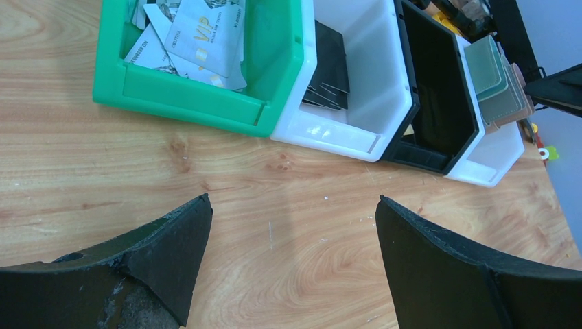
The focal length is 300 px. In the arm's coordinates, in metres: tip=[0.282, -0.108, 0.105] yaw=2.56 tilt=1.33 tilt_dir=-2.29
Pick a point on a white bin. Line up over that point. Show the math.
White bin: at (352, 133)
Where the gripper would land: (229, 231)
Error right in the picture ≈ 0.090 m
Error up in the picture ≈ 0.090 m
Picture right, in the arm's axes = (cos(yaw), sin(yaw)) = (cos(2.56), sin(2.56)) = (-0.836, 0.549)
Picture up, in the arm's axes = (-sin(yaw), cos(yaw)) = (-0.549, -0.836)
Move = error right × picture right + error up × picture up = 0.090 × (-0.836, 0.549) + 0.090 × (-0.549, -0.836) = (-0.125, -0.026) m
Target = tip + move = (0.282, -0.108) + (-0.125, -0.026) = (0.157, -0.134) m
Distance to move = √((-0.125)² + (-0.026)²) = 0.128 m
Lined up before the move (within 0.02 m)? 0.128 ≥ 0.02, so no
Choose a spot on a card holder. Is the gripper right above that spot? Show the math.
Card holder: at (484, 57)
Where the gripper would land: (229, 231)
Error right in the picture ≈ 0.266 m
Error up in the picture ≈ 0.224 m
Picture right, in the arm's axes = (cos(yaw), sin(yaw)) = (cos(2.56), sin(2.56)) = (-0.836, 0.549)
Picture up, in the arm's axes = (-sin(yaw), cos(yaw)) = (-0.549, -0.836)
Move = error right × picture right + error up × picture up = 0.266 × (-0.836, 0.549) + 0.224 × (-0.549, -0.836) = (-0.345, -0.041) m
Target = tip + move = (0.282, -0.108) + (-0.345, -0.041) = (-0.063, -0.149) m
Distance to move = √((-0.345)² + (-0.041)²) = 0.347 m
Lined up (within 0.02 m)? 0.347 ≥ 0.02, so no
